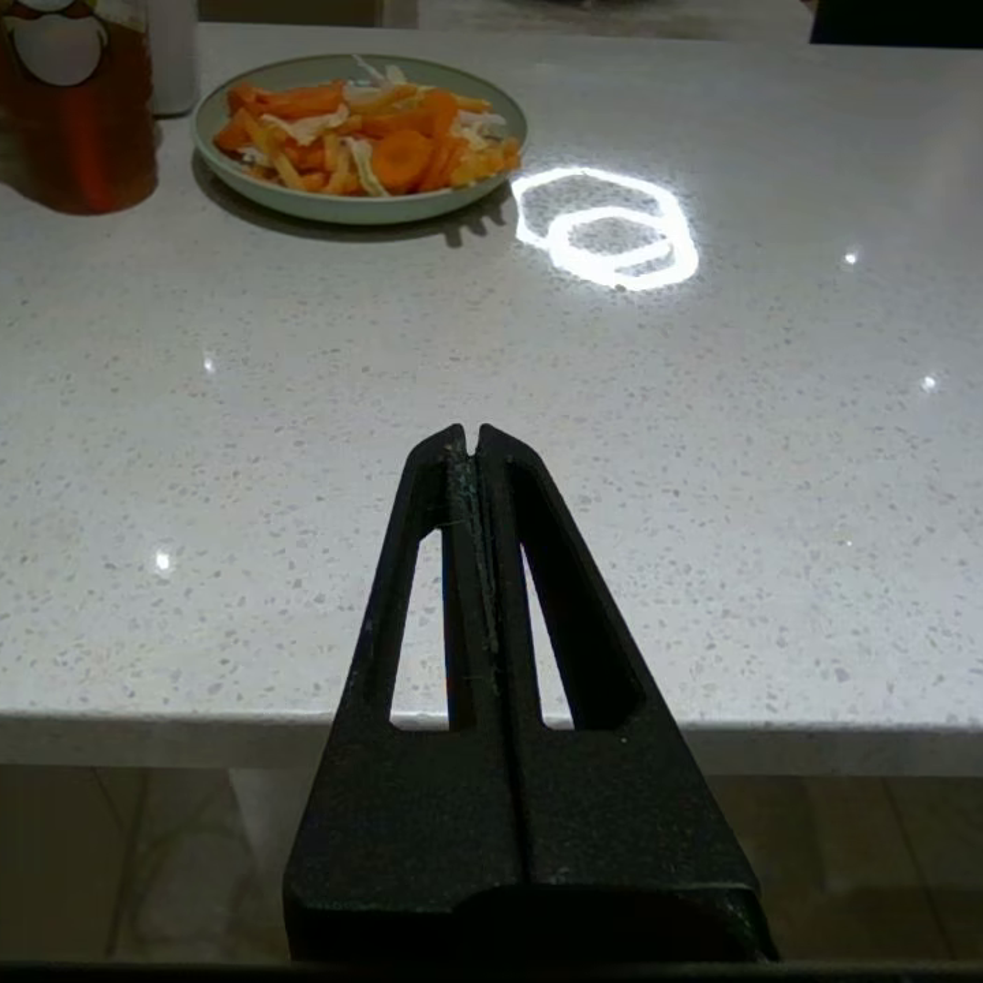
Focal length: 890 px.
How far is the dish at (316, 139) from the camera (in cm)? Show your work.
Physical span ~ 19.3 cm
Endpoints: (194, 139), (526, 139)
Span in pixels = 526 - 194 = 332 px
Distance = focal length * physical span / span in pixels = 890 * 19.3 / 332 = 51.7 cm
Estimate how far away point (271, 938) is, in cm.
104.5
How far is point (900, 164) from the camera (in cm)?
56.7
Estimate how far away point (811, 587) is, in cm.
32.6
